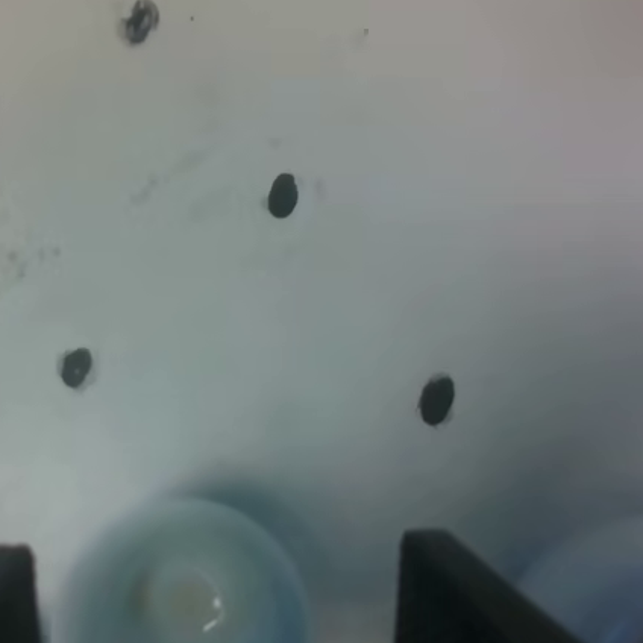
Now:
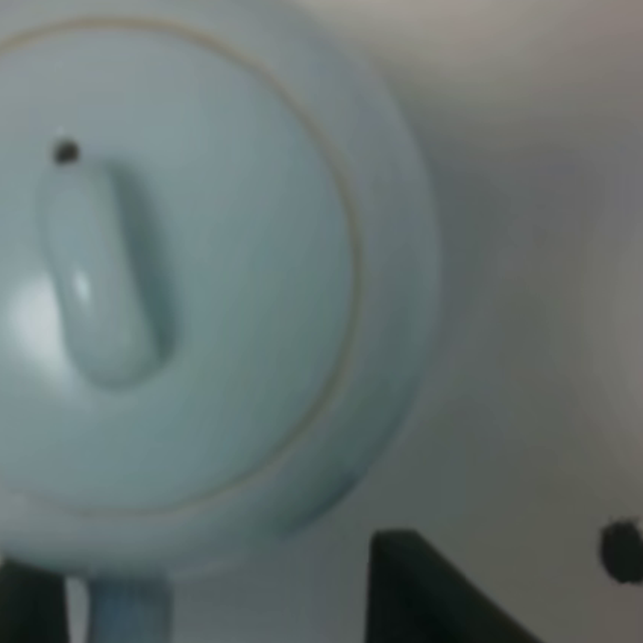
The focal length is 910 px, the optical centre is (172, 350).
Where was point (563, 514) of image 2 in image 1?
out of view
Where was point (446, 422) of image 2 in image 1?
out of view
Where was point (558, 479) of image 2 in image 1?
out of view
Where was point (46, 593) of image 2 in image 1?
on the gripper
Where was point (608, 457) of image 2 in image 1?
out of view
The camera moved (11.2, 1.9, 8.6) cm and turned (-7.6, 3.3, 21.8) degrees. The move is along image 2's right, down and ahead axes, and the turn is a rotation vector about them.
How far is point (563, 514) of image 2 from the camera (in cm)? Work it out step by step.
Match in image 1: out of view, so can't triangulate
Estimated depth ≈ 15.8 cm
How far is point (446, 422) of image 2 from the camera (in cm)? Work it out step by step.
Match in image 1: out of view, so can't triangulate
Estimated depth ≈ 15.8 cm
